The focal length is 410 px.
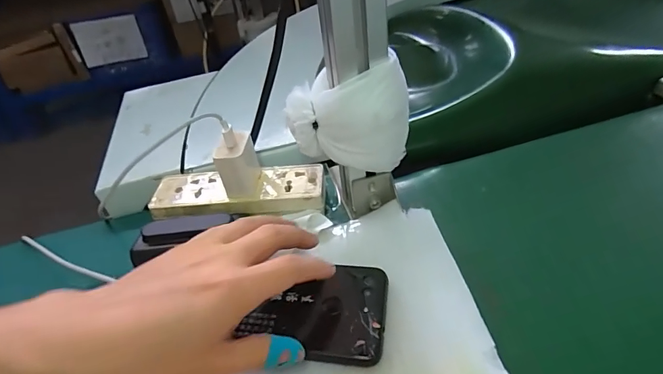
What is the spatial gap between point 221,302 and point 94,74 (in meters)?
2.49

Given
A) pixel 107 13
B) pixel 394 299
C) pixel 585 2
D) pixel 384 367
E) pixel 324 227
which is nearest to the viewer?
pixel 384 367

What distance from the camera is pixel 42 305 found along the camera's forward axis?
223mm

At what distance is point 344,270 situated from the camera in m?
0.32

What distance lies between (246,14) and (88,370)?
2057 millimetres

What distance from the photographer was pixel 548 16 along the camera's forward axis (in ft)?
3.06

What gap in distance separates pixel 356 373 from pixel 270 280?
93 millimetres

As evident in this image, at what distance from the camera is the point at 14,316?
0.22 metres

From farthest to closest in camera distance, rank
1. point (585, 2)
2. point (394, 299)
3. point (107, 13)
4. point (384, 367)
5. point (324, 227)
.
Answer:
point (107, 13), point (585, 2), point (324, 227), point (394, 299), point (384, 367)

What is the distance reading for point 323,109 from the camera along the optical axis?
1.010 ft

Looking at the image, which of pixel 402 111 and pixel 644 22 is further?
pixel 644 22

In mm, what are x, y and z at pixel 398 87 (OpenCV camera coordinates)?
(50, -73, 300)

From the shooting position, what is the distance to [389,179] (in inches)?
14.40

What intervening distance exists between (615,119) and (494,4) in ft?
1.74

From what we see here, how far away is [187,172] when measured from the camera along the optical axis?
0.43m

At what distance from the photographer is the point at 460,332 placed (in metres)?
0.28

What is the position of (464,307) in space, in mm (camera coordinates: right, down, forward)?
(94, 86, 289)

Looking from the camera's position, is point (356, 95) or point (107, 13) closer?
point (356, 95)

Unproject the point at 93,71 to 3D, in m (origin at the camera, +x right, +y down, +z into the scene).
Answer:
(-1.319, -0.640, 2.250)

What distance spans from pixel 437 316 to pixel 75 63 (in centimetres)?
250.9

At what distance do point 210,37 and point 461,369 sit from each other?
2194mm

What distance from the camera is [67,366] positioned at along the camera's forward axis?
0.656 feet

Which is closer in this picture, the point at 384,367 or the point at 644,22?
the point at 384,367
